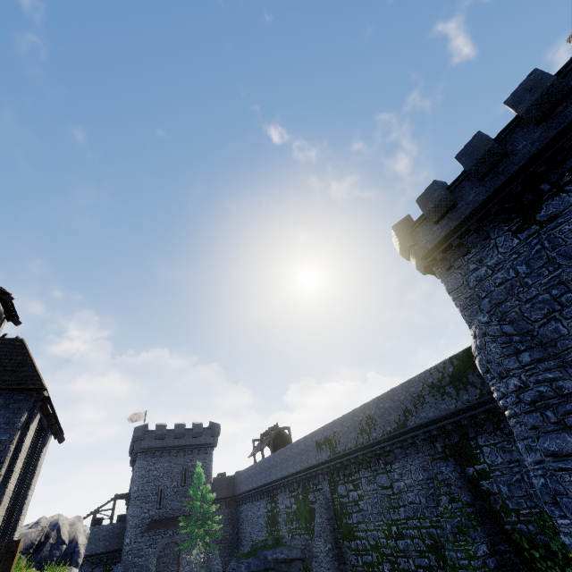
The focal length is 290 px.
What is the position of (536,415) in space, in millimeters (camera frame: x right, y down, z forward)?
(8320, 4286, 9492)

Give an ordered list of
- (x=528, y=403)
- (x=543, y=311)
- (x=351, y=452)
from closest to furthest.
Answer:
(x=528, y=403), (x=543, y=311), (x=351, y=452)

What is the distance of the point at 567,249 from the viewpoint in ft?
33.0

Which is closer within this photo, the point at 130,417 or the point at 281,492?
the point at 281,492

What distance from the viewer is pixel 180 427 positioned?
41.2 m

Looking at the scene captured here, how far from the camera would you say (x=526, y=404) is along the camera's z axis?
9.80 m

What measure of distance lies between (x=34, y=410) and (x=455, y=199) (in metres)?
21.0

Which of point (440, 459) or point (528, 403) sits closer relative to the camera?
point (528, 403)

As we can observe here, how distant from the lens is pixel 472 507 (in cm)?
1370

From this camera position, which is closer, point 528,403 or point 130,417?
point 528,403

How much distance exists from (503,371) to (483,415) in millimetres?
4989

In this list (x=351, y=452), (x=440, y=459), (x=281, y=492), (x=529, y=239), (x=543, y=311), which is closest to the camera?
(x=543, y=311)

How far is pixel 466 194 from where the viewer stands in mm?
13289

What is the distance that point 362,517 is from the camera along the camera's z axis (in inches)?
799

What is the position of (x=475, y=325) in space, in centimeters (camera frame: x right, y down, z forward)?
(813, 171, 1230)

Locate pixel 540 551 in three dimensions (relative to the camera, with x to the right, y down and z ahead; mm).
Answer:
(10301, 10771, 11586)

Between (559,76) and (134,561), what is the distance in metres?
51.9

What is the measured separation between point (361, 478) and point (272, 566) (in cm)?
1065

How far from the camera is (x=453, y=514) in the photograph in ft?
45.0

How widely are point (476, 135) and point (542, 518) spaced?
16.4 meters

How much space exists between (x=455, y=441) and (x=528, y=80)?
663 inches

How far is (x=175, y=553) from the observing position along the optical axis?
1555 inches

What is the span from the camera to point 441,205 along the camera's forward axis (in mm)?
13945
